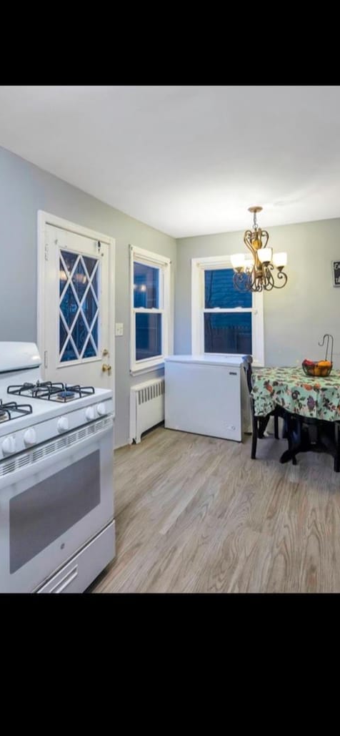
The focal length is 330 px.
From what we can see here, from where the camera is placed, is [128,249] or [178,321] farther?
[178,321]

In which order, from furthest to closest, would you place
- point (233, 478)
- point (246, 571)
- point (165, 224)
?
point (165, 224), point (233, 478), point (246, 571)

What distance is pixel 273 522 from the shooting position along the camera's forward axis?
2089 millimetres

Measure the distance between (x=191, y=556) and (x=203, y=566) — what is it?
3.2 inches

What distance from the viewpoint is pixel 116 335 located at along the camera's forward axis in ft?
9.79

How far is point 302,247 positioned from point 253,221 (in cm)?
65

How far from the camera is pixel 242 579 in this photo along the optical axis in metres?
1.63

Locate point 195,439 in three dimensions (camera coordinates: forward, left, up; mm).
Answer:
(3422, -247, -688)

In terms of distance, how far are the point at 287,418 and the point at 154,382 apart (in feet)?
4.39

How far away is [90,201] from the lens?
248cm

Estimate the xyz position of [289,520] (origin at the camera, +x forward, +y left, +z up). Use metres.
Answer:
(2.11, -0.70, -0.88)

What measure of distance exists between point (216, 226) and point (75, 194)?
5.40 feet

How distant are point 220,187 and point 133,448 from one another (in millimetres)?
2330

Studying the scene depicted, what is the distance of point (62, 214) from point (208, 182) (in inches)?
41.8

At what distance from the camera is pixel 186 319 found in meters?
4.05

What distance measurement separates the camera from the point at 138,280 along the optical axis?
11.0 feet

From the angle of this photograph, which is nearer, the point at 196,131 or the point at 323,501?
the point at 196,131

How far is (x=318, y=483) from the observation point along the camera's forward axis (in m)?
2.58

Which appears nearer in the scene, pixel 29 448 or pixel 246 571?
pixel 29 448

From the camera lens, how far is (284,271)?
3.55m

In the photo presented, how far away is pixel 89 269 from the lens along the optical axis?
255 centimetres

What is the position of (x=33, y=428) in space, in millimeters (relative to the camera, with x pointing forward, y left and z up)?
(1152, 470, -201)

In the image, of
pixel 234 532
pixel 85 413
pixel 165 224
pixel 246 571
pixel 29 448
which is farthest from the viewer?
pixel 165 224
